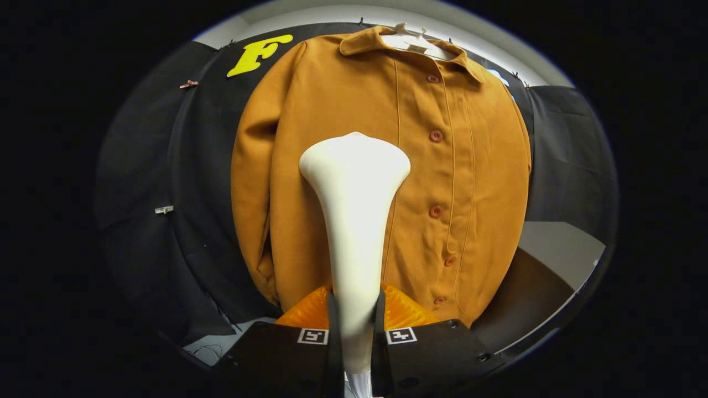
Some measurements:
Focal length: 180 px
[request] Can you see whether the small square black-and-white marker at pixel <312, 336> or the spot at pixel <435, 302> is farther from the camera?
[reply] spot at pixel <435, 302>
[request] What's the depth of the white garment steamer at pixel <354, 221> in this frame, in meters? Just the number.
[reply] 0.117
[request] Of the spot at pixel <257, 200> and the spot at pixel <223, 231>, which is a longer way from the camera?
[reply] spot at pixel <223, 231>
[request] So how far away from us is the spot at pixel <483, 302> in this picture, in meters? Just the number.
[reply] 0.210
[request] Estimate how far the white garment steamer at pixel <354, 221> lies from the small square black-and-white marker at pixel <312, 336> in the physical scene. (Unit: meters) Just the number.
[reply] 0.083
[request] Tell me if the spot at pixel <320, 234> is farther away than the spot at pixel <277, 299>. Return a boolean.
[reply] False
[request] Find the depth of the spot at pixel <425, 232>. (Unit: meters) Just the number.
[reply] 0.195
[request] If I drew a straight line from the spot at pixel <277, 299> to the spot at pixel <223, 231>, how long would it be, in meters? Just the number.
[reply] 0.547
